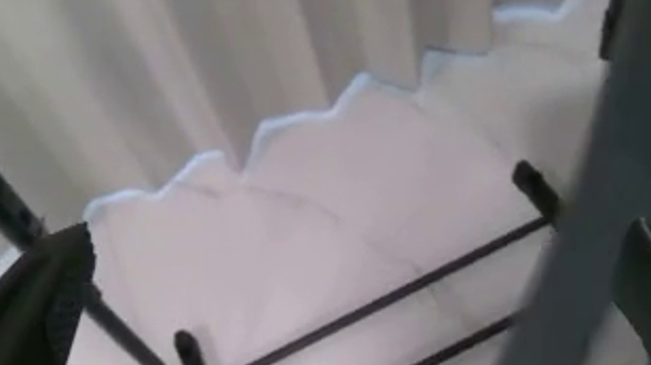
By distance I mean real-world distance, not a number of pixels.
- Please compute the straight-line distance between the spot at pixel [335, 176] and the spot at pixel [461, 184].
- It comes to 0.25 m.
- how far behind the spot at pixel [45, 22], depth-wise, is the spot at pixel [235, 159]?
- Roughly 0.31 m.
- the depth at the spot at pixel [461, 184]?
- 1.35 m or so.
